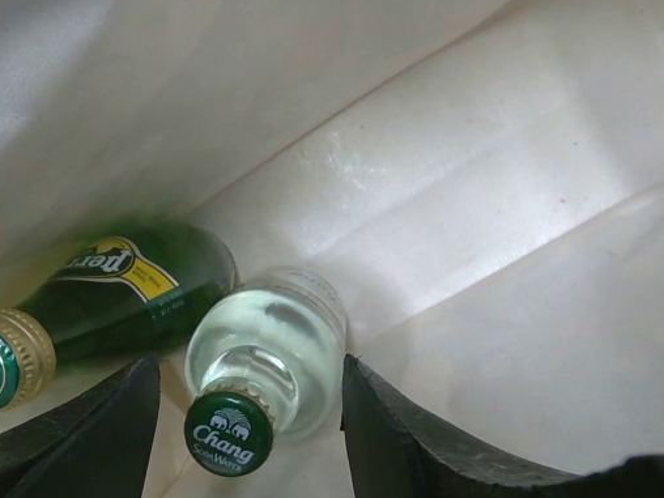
In an upside-down mirrored copy of this picture, flipped only top to bottom, which half holds the part of the canvas bag seen at (455, 153): left or right? Answer: right
Which side edge, right or left, would the canvas bag seen at (455, 153) leave the frame through if it took the shortest horizontal path out? Answer: right
